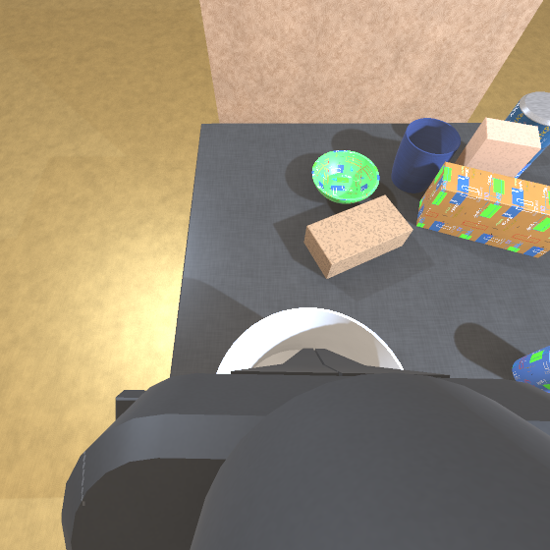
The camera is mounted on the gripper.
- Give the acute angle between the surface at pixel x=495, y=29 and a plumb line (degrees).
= 0
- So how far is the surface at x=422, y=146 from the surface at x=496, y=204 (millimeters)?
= 157
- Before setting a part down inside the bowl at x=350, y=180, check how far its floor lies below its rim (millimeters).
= 27
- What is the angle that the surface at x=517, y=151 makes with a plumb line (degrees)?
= 0
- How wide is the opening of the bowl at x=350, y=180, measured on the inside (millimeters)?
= 92
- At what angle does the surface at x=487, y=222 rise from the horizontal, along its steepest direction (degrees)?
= 90
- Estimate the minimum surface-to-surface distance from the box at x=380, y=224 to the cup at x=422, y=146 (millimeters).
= 58
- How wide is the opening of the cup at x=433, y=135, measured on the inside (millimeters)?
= 70
